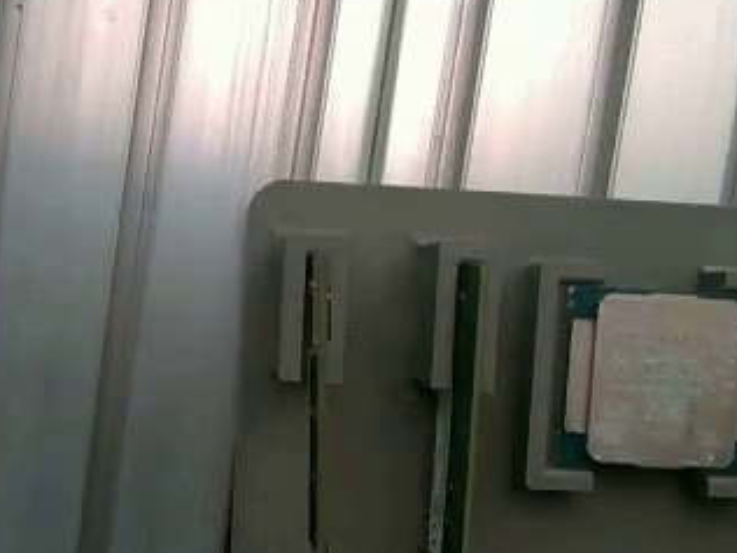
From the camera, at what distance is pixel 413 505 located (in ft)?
0.789

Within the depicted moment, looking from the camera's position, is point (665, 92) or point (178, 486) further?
point (665, 92)

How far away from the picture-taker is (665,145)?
0.851ft

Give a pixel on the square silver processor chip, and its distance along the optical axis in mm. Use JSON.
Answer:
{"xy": [665, 383], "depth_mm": 237}

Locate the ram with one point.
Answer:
(318,456)

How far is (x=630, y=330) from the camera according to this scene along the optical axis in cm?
23.5

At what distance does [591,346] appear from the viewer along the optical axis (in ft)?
0.772

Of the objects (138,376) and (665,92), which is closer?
(138,376)

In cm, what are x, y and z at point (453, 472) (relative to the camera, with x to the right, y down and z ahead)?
(2.0, 4.8, 22.3)

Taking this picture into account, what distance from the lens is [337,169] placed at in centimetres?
24.7

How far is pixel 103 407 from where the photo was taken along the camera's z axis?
0.238 metres

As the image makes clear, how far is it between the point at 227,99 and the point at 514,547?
141 mm

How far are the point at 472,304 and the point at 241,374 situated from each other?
0.064 meters

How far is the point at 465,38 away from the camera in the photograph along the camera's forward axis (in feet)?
0.835

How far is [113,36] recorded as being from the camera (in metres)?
0.241

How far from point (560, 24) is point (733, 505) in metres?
0.136

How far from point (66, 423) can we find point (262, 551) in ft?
0.205

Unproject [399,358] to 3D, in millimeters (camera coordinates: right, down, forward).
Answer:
(8, 22, 241)
